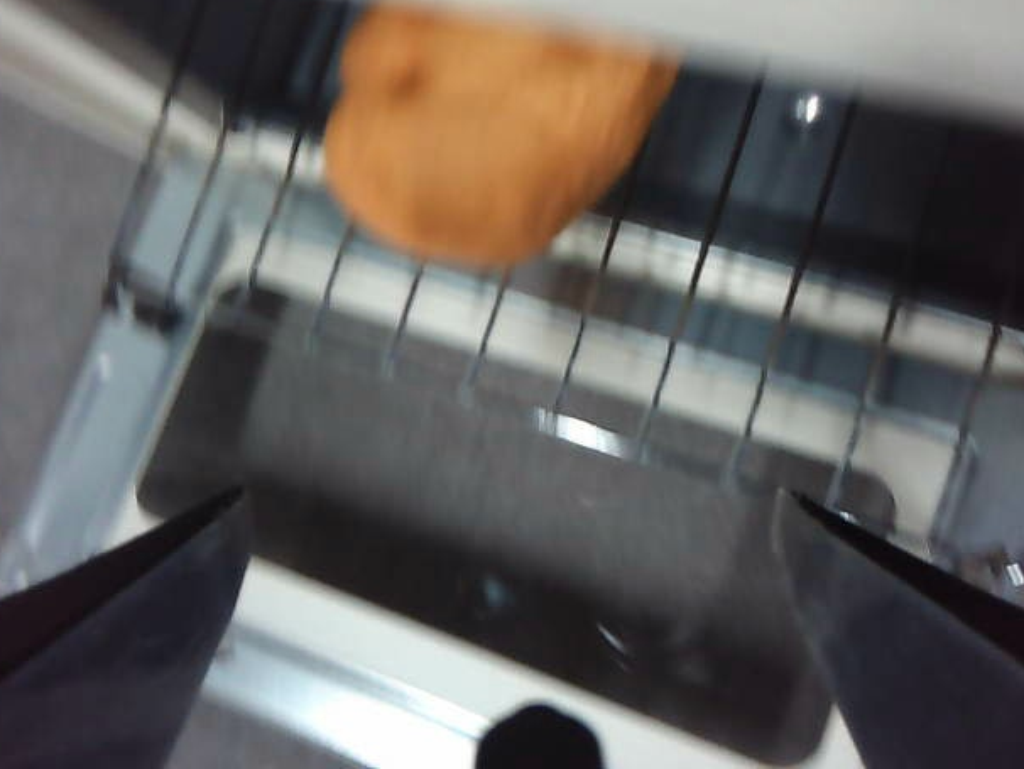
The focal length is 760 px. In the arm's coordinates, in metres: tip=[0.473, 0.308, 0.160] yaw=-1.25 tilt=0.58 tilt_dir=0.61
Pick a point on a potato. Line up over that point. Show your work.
Potato: pixel (484, 127)
Going straight down, the gripper lands at: (594, 504)
Error right in the picture ~ -0.008 m
Error up in the picture ~ 0.068 m
Picture right, in the arm's axes = (cos(yaw), sin(yaw)) = (cos(-1.25), sin(-1.25)) = (0.315, -0.949)
Picture up, in the arm's axes = (-sin(yaw), cos(yaw)) = (0.949, 0.315)
Move = error right * picture right + error up * picture up = -0.008 * (0.315, -0.949) + 0.068 * (0.949, 0.315) = (0.062, 0.029) m
Goal = tip + move = (0.473, 0.308) + (0.062, 0.029) = (0.535, 0.337) m
Distance to move = sqrt(0.062**2 + 0.029**2) = 0.068 m
Lined up to begin with (within 0.02 m)? 0.068 >= 0.02, so no
